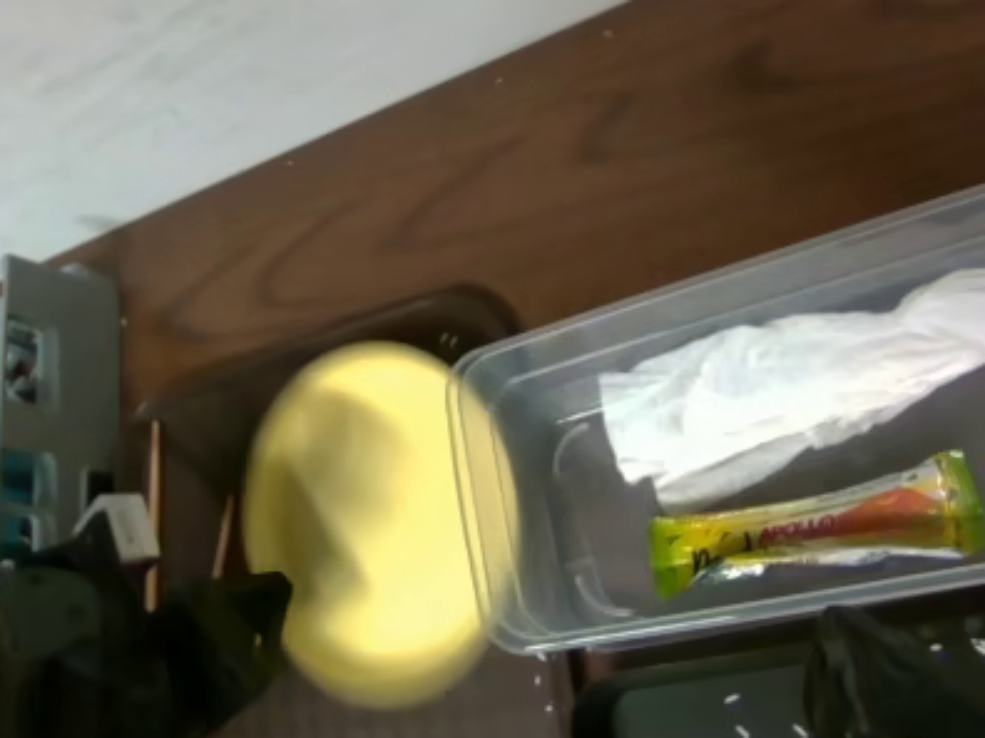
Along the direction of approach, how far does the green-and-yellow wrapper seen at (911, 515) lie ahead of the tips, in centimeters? 21.3 centimeters.
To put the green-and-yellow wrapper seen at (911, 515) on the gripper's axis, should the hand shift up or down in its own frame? Down.
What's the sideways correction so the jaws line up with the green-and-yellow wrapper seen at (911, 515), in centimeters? Right by 21.5 centimeters.
